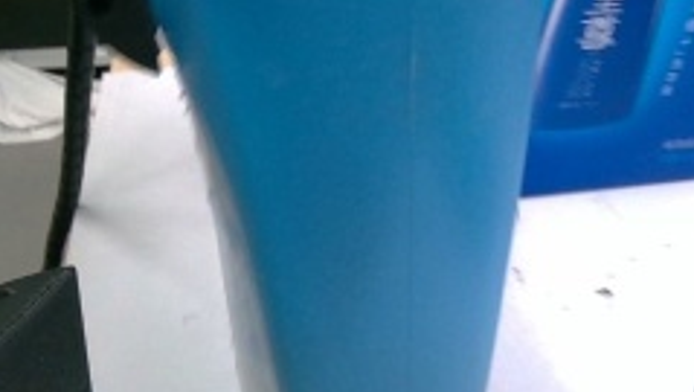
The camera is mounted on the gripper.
I want to know how far the point at column 117, row 175 is from the camera. Measure in centimeters. Return JSON.
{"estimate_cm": 37.3}

Compute the norm of the vector from the point at column 33, row 230 to the point at column 547, row 117. Measure in centimeters. Return JSON.
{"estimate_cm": 127.6}

camera to the point at column 622, row 370 distance pls
Measure in centimeters. Return JSON.
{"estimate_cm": 26.2}

Which is the closer of the two, the point at column 33, row 230 or the point at column 582, row 91? Return JSON.
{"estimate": "point at column 582, row 91"}

Relative to the camera, is the point at column 193, row 268 farther off than the point at column 640, row 196? Return JSON.
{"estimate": false}

